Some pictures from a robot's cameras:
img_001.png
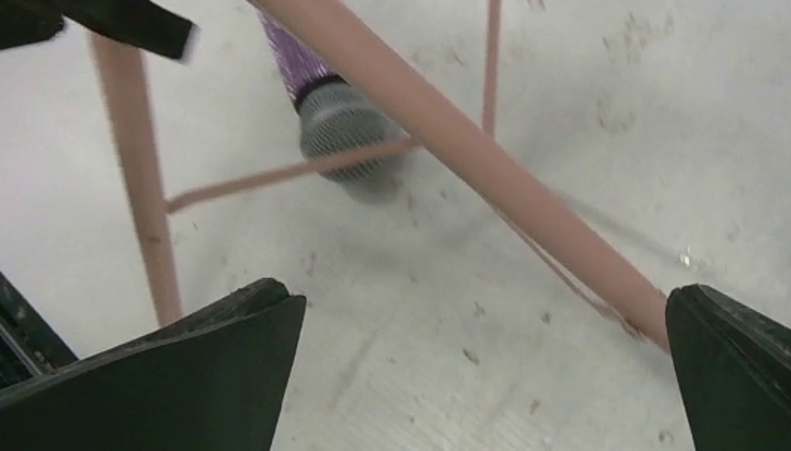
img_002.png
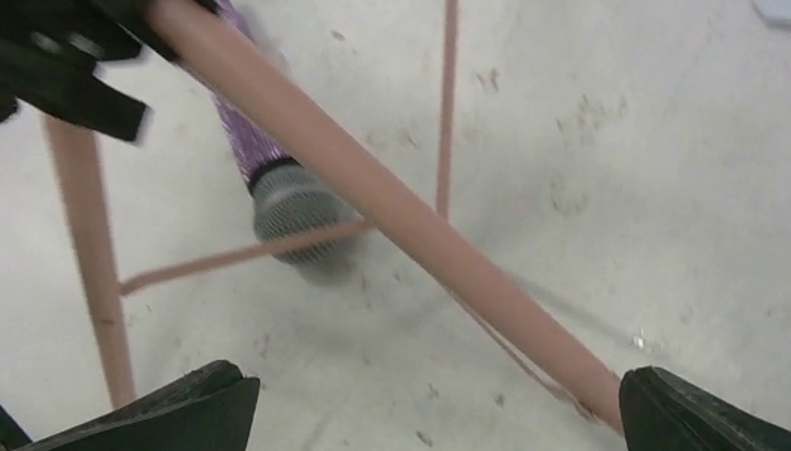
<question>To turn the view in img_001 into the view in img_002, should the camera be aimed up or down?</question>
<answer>up</answer>
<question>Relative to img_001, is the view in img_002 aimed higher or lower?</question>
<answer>higher</answer>
